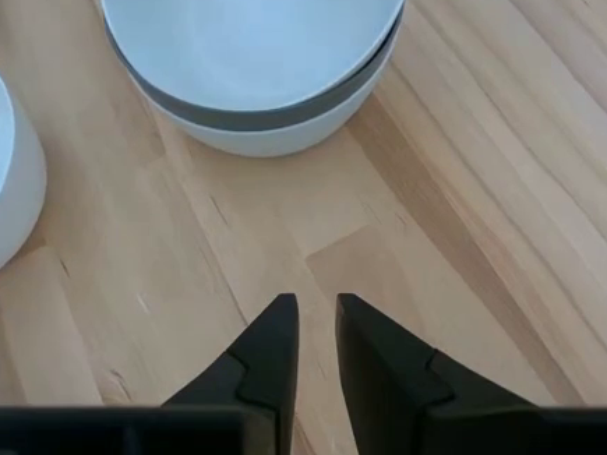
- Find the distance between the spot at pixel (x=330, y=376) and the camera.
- Roughly 0.250m.
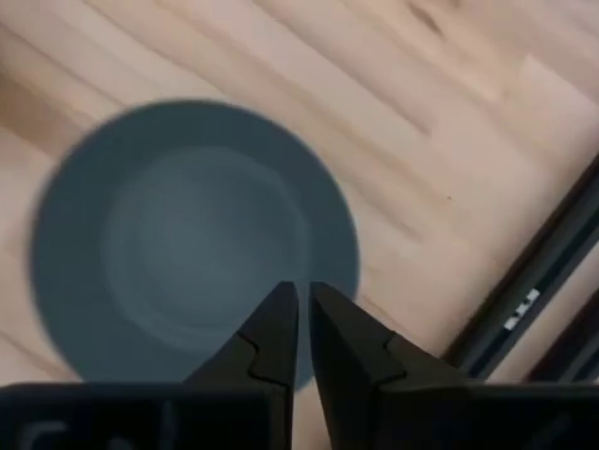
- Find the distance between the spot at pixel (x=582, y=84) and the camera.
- Roughly 0.262m.
